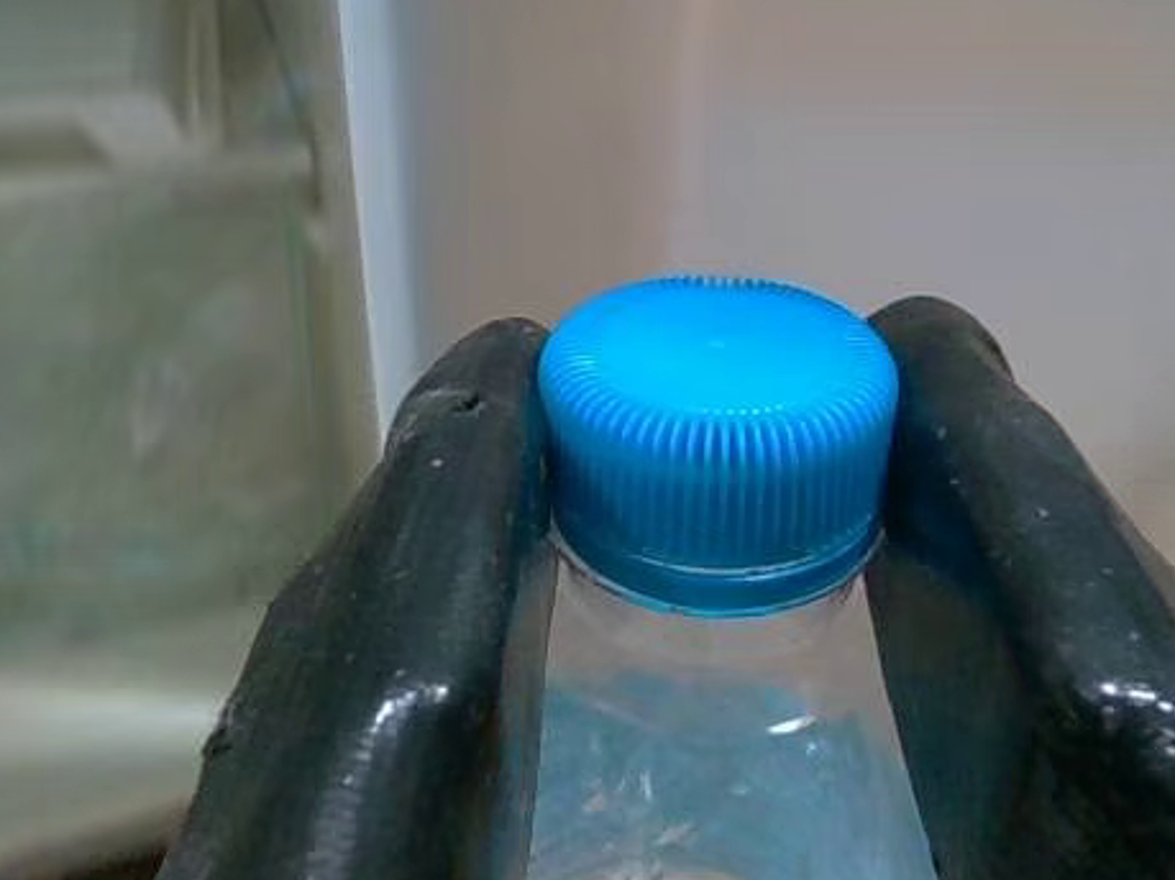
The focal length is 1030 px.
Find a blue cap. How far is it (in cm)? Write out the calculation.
Position in the image: (718, 392)
Endpoints: (554, 447), (887, 447)
Apparent size = 887 - 554 = 333 px
Real size: about 2.6 cm
Distance = focal length * real size / apparent size = 1030 * 2.6 / 333 = 8.0 cm
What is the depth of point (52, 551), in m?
0.440
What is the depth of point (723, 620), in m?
0.083
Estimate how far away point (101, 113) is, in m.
0.346
